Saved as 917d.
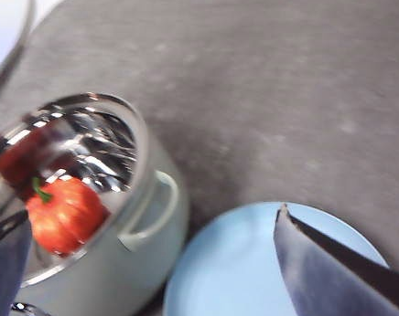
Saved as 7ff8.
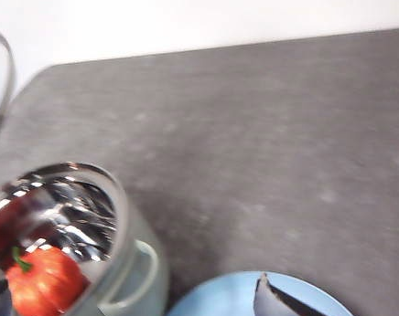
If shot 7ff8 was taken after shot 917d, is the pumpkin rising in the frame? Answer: no
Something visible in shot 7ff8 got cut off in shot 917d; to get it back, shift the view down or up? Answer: up
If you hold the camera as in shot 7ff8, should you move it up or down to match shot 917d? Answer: down
